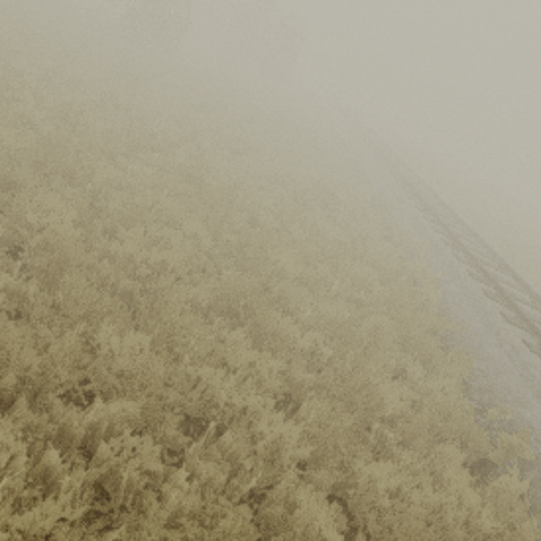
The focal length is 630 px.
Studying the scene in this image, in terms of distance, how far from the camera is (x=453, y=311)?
12345 millimetres

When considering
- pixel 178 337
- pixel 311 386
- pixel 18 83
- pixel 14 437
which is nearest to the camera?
pixel 14 437

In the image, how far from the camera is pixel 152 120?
14.9 m

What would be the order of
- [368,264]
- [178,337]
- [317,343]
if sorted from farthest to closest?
[368,264], [317,343], [178,337]

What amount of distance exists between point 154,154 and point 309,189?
613cm

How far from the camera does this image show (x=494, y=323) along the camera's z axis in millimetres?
12632

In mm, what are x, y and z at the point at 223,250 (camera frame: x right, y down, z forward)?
(-749, -351, 9896)

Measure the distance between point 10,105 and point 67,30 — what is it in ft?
40.4

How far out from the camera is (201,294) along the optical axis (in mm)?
7913

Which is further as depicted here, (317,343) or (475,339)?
(475,339)

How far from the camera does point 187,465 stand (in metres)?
5.33

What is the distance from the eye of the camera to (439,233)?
734 inches

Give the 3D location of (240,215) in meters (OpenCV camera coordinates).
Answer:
(-0.57, -1.10, 11.95)

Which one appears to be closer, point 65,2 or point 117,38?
point 117,38

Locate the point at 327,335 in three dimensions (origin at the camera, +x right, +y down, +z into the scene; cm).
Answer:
(77, 84, 877)

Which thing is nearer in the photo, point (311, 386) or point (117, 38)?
point (311, 386)

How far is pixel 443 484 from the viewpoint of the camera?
6983mm

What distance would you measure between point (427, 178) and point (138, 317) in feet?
94.0

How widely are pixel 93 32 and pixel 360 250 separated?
51.3ft

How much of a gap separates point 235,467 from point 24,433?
1.83m

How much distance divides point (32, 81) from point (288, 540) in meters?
11.5

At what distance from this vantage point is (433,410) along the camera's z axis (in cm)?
812

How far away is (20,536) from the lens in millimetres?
3688
